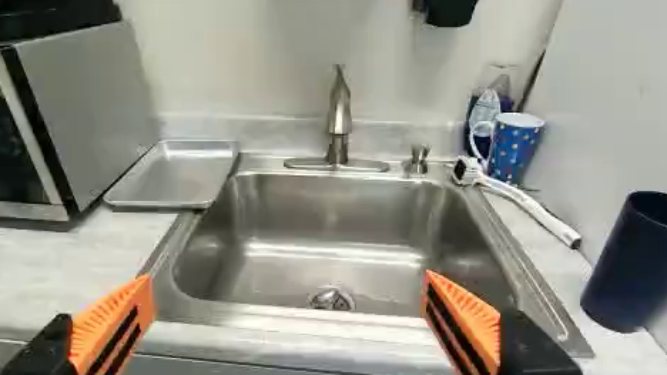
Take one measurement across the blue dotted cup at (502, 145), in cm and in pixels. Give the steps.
Actual span ~ 13.4 cm
Endpoints: (492, 175), (513, 113)
Span in pixels = sqrt((513 - 492)**2 + (175 - 113)**2) = 65 px
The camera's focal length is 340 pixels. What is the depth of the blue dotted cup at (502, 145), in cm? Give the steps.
Depth = focal length * actual span / span in pixels = 340 * 13.4 / 65 = 70.1 cm
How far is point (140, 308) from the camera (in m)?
0.168
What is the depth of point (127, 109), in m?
0.812
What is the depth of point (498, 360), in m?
0.117
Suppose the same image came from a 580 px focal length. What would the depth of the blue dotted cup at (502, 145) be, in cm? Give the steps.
Depth = focal length * actual span / span in pixels = 580 * 13.4 / 65 = 119.6 cm
